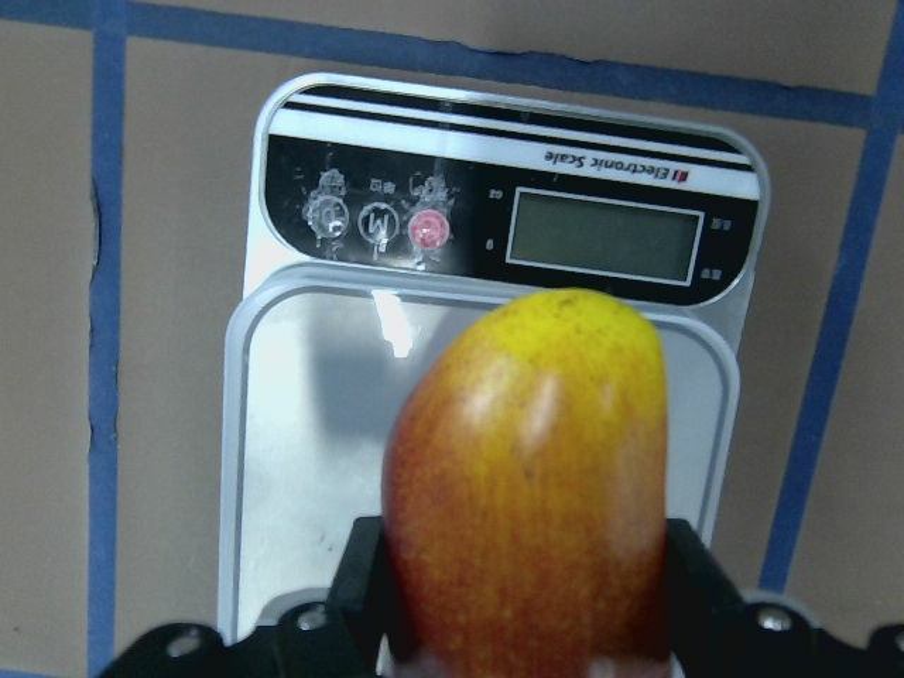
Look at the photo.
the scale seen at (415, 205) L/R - left
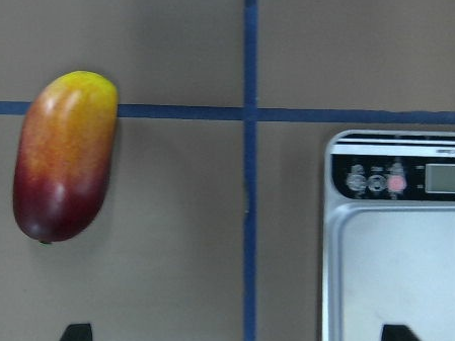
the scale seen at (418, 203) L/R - right
